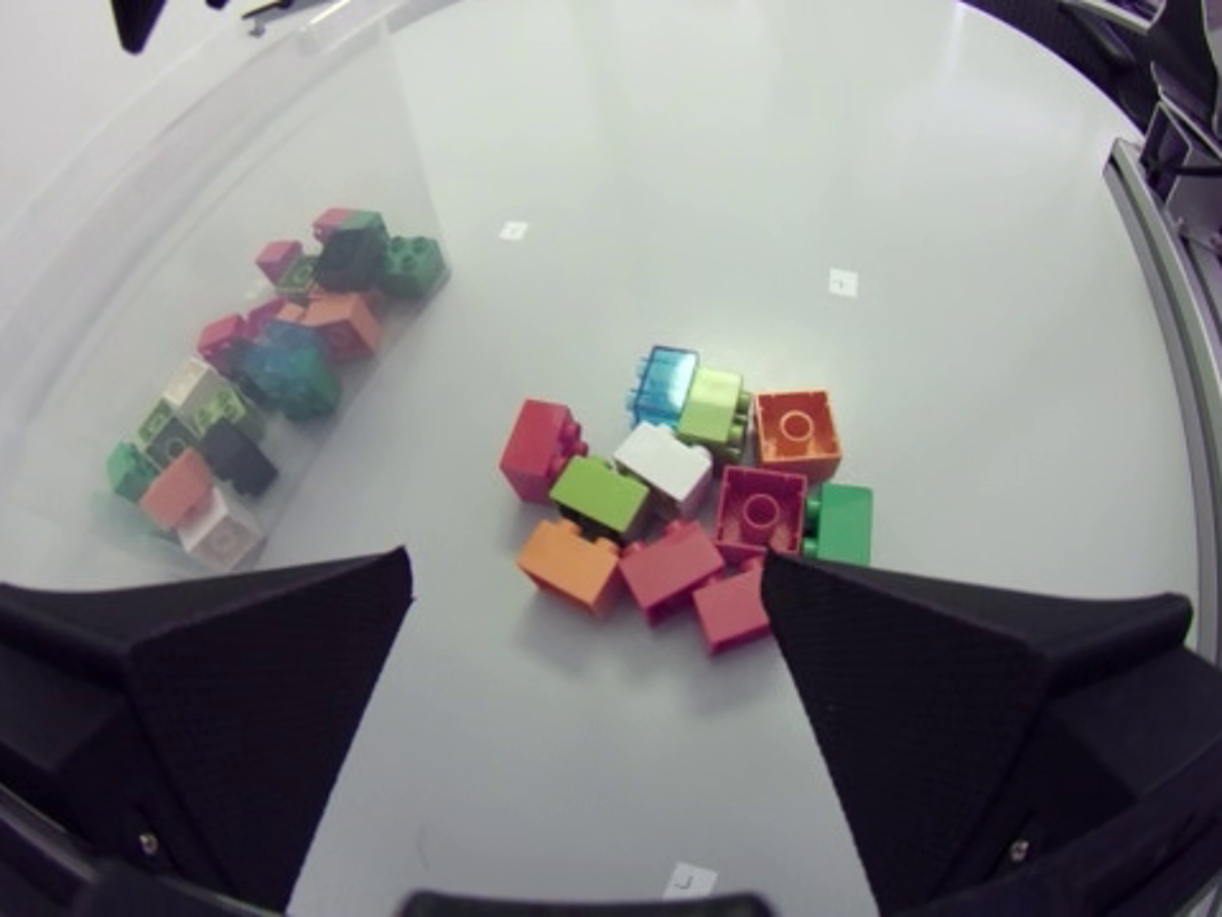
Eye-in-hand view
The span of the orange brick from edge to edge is 2 cm.
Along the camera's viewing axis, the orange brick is 19 cm out.
